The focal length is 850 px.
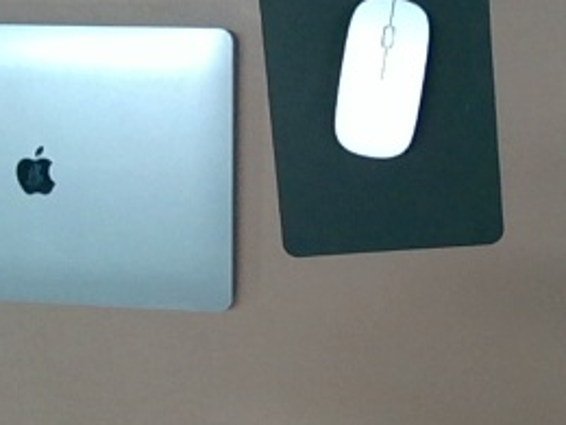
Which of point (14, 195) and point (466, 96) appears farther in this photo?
point (14, 195)

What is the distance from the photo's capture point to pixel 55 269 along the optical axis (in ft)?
2.167

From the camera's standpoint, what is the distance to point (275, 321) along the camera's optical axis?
654 millimetres

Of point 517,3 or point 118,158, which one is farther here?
point 118,158

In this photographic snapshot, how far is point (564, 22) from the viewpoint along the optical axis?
581mm

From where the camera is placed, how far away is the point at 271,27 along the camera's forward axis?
0.610 metres

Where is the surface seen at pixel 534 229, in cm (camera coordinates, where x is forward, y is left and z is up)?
(61.3, -18.5, -1.2)

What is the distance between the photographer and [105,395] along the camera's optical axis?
0.684m

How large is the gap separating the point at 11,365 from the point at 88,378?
63 millimetres

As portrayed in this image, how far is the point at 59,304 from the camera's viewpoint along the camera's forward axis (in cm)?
67.3

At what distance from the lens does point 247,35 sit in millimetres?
613

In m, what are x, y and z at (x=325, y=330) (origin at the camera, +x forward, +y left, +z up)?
(0.649, -0.033, -0.089)

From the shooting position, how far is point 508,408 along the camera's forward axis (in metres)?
0.642

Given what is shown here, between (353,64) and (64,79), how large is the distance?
0.706 feet

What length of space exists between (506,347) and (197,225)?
24.9 centimetres

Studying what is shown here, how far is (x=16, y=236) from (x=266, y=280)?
195 mm

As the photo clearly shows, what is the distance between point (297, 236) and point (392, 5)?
0.605ft

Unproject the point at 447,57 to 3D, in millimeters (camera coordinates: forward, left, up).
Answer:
(597, -118, 111)

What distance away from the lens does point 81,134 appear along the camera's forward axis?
63.5cm

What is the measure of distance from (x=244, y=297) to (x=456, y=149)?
0.195 meters
